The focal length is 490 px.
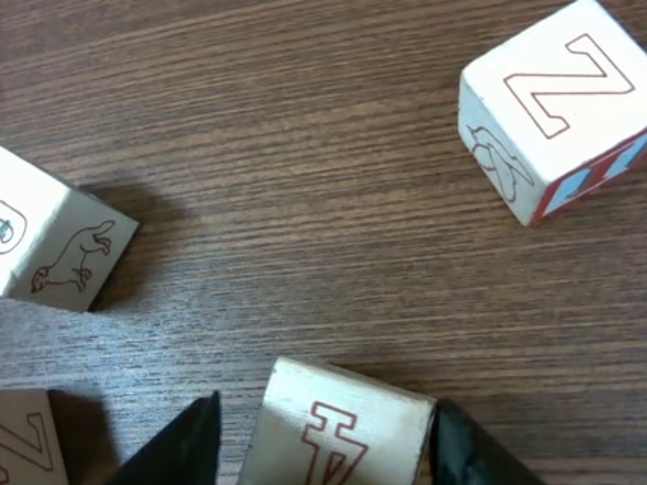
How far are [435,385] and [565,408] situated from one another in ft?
0.092

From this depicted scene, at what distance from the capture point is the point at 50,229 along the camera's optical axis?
0.116 meters

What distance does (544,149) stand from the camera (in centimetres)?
9.2

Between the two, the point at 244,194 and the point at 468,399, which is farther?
the point at 244,194

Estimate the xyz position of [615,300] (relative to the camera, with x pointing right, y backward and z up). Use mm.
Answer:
(66, -110, -13)

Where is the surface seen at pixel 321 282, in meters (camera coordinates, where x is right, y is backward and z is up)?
(0.000, -0.127, -0.010)

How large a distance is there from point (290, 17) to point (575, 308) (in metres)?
0.115

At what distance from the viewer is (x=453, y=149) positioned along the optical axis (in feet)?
0.420

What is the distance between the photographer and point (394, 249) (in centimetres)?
12.5

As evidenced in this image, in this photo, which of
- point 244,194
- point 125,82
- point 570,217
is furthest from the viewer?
point 125,82

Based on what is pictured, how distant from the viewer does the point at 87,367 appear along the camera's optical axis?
0.136m

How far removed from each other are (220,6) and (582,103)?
0.118m

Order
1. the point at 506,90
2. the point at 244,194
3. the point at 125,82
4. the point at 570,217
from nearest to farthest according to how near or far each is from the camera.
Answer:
the point at 506,90
the point at 570,217
the point at 244,194
the point at 125,82

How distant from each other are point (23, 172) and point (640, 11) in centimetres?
16.2

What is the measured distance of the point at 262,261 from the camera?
13.2 centimetres

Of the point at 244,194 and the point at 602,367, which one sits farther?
the point at 244,194

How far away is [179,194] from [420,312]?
0.251 feet

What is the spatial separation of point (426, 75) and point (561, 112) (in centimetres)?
5.0

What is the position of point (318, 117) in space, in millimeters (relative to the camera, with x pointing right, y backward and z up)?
(-1, -140, 36)

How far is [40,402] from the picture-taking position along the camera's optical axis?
0.431 feet

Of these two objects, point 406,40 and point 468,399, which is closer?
point 468,399

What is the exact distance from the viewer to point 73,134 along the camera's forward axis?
16.0cm

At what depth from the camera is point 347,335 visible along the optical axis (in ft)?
0.399
